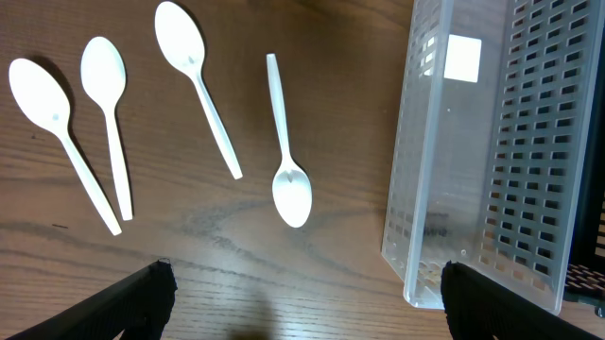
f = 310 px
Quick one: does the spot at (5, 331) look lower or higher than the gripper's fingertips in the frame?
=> Lower
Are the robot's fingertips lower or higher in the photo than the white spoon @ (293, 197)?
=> Lower
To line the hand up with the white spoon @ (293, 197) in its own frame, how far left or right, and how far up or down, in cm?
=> Left 1 centimetre; down 8 centimetres
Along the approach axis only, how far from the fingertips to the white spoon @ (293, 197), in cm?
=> 19 centimetres
